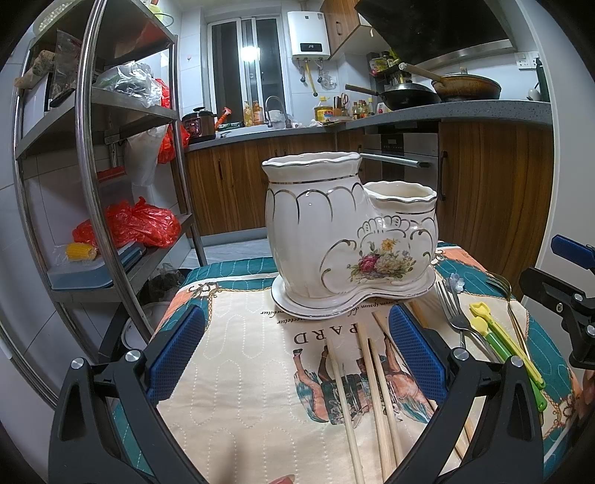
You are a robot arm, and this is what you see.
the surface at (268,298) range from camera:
25.9 centimetres
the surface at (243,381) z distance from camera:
15.8 centimetres
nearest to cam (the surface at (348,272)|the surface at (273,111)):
the surface at (348,272)
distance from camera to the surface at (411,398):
12.4 centimetres
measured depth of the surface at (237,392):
14.8 centimetres
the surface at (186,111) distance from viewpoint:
160.1 centimetres
